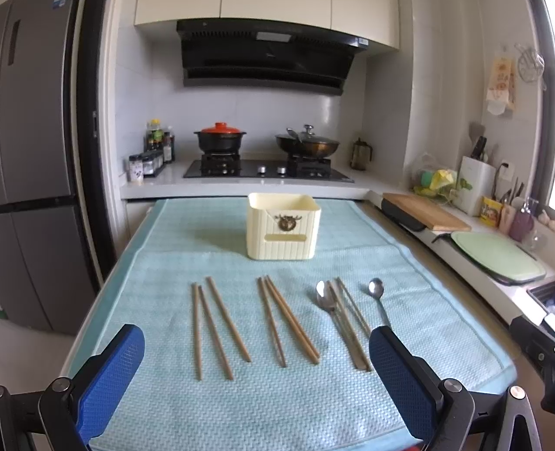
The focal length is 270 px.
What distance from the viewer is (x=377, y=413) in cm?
27.3

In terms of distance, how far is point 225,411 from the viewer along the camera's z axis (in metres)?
0.268

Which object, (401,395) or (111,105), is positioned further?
(111,105)

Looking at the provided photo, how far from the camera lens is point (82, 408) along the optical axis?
0.156 feet

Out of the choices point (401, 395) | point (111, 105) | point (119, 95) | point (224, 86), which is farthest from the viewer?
point (224, 86)

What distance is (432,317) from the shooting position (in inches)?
18.32

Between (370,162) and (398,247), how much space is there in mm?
905

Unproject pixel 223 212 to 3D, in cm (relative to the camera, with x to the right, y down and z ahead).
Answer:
(-17.7, -4.5, 87.4)

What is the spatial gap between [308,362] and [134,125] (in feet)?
3.928

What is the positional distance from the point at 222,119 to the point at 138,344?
4.948 ft

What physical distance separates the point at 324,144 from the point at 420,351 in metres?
1.002

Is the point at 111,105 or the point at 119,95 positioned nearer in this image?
the point at 111,105

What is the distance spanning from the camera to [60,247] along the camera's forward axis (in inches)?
34.68

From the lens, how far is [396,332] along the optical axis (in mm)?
425

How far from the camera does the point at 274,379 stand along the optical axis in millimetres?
323

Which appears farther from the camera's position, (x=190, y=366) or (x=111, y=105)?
(x=111, y=105)

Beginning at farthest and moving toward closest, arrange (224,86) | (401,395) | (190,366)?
(224,86), (190,366), (401,395)

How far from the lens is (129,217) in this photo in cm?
97.4

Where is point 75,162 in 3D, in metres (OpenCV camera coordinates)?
(-0.740, -0.257, 0.776)

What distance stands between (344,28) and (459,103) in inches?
24.86

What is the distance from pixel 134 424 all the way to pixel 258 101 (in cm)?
153.6

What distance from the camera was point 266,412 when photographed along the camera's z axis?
0.895 ft

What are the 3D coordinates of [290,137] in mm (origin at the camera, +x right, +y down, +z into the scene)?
(64, -402, 1188)
